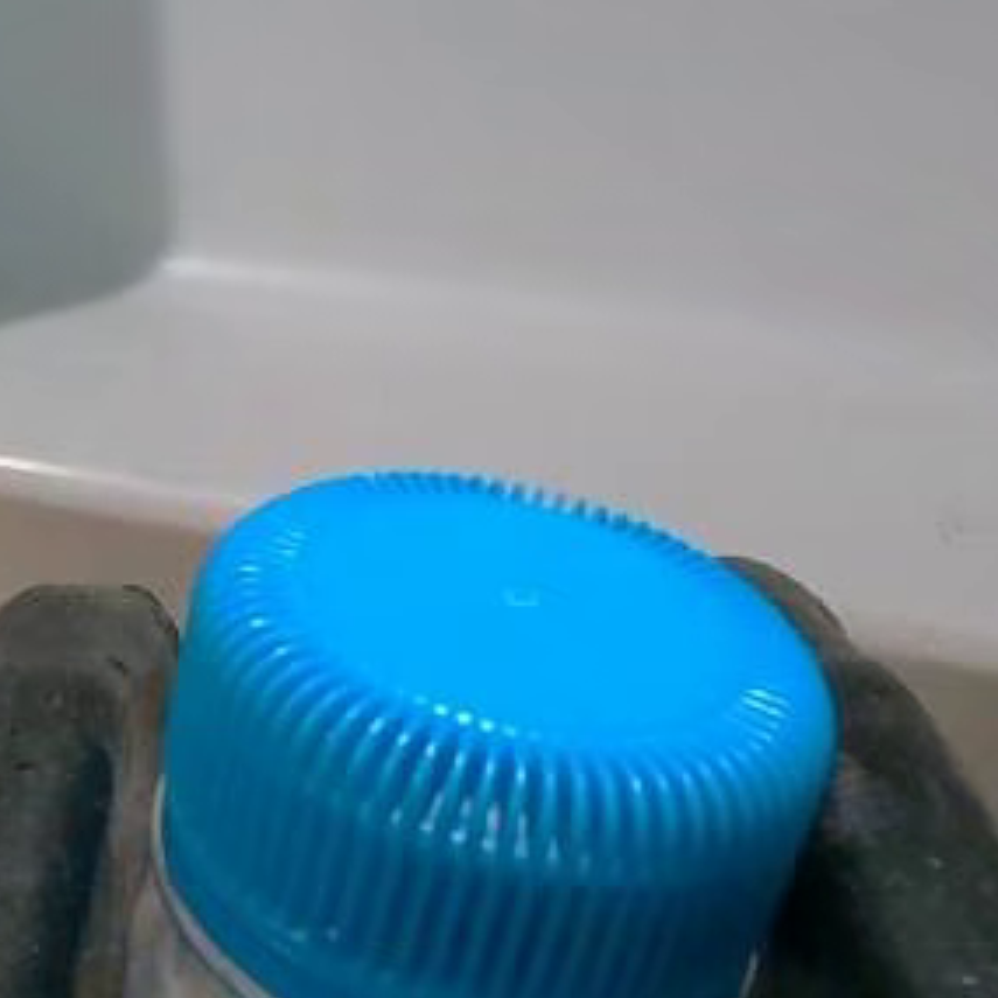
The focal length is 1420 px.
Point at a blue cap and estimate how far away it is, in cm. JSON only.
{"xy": [506, 744], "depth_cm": 6.0}
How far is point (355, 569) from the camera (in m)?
0.070
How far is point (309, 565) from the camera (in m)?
0.070
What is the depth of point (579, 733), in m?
0.061
